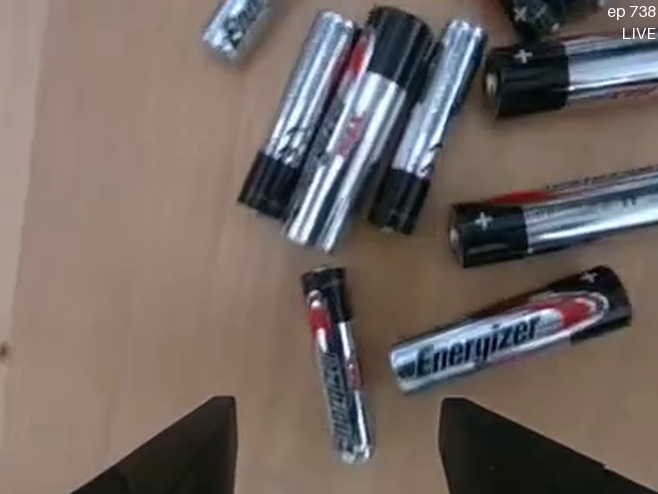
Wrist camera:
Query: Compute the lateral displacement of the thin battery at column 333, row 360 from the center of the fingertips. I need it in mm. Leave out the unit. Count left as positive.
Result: 2
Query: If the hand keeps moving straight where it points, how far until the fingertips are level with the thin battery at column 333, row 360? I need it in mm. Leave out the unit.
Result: 19
